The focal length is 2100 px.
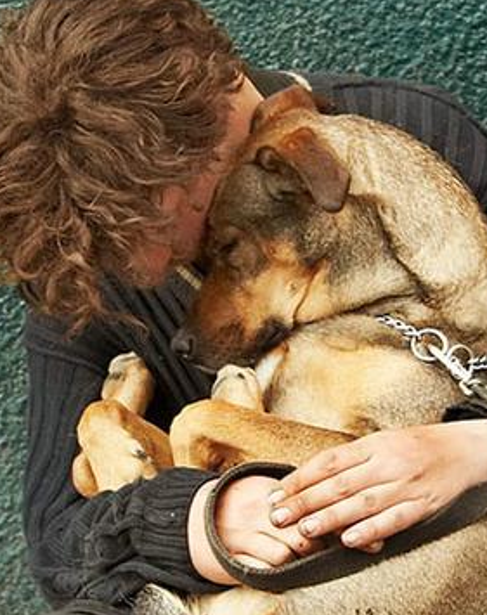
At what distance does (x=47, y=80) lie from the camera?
130 inches

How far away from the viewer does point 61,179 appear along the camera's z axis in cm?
331

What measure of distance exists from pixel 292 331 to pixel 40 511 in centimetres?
61

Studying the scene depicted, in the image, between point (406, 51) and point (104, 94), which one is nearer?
point (104, 94)

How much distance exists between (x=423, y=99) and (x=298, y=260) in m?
0.55

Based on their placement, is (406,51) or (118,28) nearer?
(118,28)

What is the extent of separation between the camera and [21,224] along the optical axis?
11.0 feet

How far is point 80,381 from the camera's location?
384 cm

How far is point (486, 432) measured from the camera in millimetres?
3295

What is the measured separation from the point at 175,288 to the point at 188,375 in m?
0.16

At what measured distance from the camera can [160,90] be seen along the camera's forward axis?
3.33m

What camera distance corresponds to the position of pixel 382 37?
4367 mm

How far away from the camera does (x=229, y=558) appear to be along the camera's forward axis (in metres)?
3.25

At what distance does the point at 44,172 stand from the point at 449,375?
748 millimetres

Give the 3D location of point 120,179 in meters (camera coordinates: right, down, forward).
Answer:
(-0.19, -0.20, 3.28)

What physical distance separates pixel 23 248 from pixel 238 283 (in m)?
0.37

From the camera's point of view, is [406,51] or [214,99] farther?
[406,51]

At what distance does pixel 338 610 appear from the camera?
3.24m

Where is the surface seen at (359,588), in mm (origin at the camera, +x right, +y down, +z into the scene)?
(181, 436, 3240)

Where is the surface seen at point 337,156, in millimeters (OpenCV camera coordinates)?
(153, -246, 3450)

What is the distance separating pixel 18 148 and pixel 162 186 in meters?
0.23
